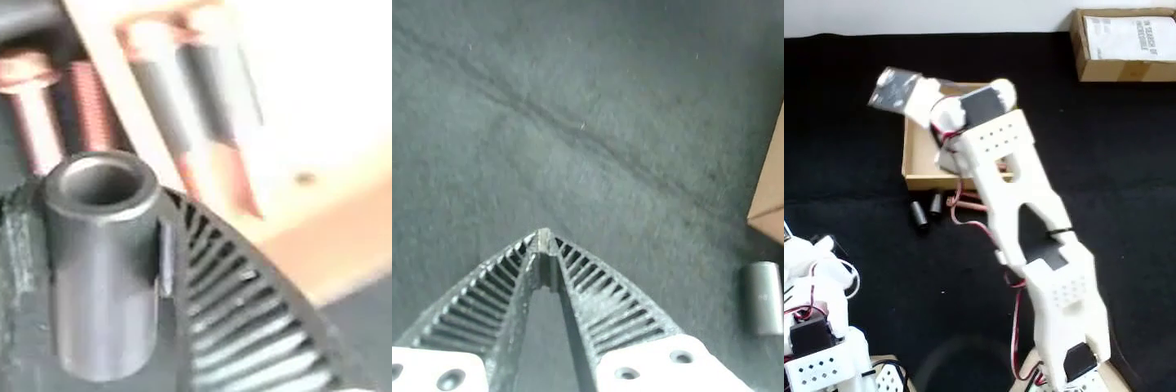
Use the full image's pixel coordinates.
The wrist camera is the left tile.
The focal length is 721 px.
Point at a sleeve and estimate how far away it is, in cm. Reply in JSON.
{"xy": [104, 276], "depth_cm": 12.1}
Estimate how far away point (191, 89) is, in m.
0.24
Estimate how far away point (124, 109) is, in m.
0.21
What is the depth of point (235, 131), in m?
0.24
